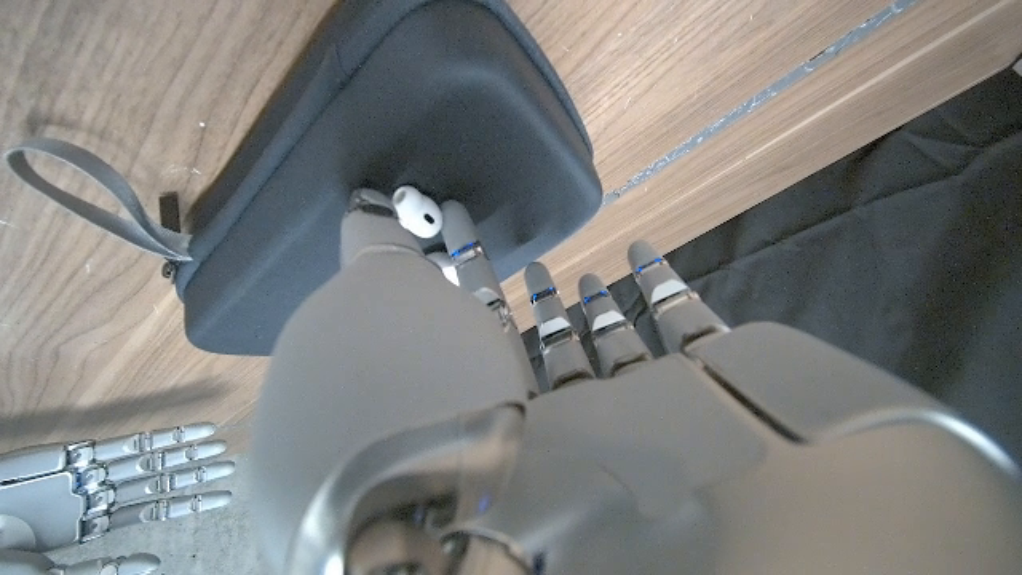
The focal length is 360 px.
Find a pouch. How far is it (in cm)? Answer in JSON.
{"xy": [431, 111], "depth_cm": 12.0}
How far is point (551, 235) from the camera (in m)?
0.219
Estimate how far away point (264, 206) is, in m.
0.153
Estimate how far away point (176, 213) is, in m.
0.202
